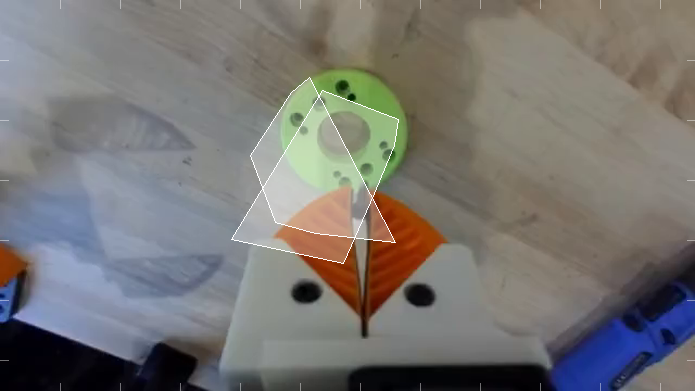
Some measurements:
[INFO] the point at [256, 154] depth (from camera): 30 centimeters
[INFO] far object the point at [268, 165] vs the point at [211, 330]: the point at [211, 330]
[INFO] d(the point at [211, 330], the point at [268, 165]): 19 centimeters
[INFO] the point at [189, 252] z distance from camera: 35 centimeters
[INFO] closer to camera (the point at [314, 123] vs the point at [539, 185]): the point at [314, 123]
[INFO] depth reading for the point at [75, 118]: 29 centimeters
